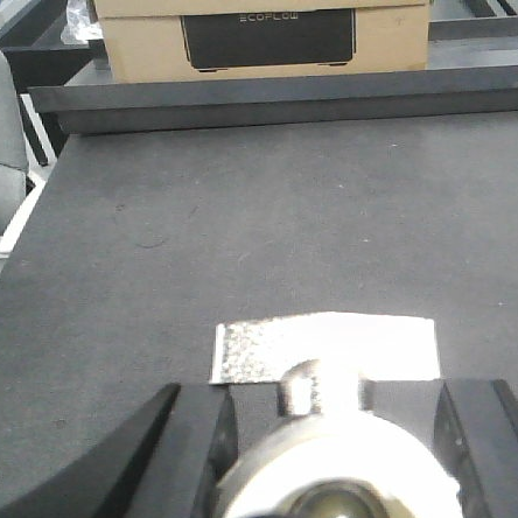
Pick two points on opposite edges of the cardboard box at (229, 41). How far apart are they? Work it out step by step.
Real size ≈ 44.6 cm
Edge pixels: (105, 41), (427, 41)
Size in pixels = 427 - 105 = 322 px
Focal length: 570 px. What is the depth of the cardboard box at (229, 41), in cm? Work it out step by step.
Depth = focal length × real size / size in pixels = 570 × 44.6 / 322 = 79.0 cm
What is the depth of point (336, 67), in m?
0.836
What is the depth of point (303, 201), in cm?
74.6
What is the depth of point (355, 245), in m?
0.676
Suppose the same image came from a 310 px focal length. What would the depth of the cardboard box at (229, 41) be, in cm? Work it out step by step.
Depth = focal length × real size / size in pixels = 310 × 44.6 / 322 = 42.9 cm
